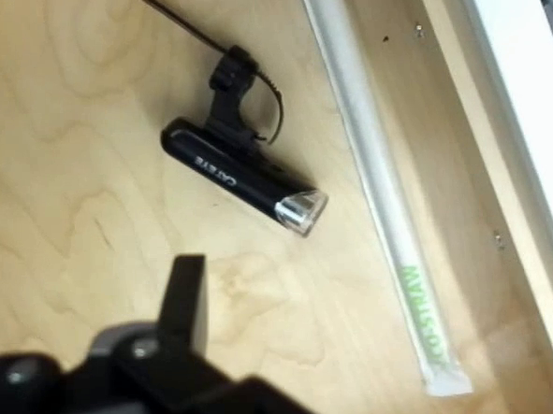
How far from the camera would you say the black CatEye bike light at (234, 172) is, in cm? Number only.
32
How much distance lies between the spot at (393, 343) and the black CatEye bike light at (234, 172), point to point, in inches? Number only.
5
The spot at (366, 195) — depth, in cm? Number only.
35
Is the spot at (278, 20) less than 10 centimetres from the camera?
No
